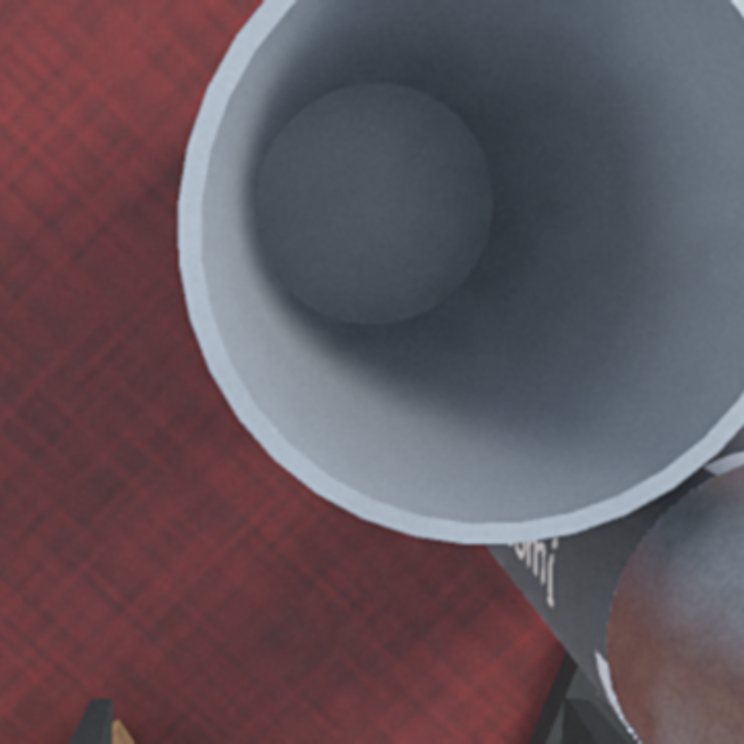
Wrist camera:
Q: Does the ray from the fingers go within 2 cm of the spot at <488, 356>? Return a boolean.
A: false
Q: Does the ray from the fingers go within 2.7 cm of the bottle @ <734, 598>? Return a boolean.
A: false
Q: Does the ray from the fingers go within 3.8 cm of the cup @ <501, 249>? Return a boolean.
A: false
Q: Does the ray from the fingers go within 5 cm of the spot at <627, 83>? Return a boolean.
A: false
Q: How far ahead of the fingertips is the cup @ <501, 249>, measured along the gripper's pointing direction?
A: roughly 13.7 cm
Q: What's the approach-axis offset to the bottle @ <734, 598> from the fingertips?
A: roughly 1.9 cm
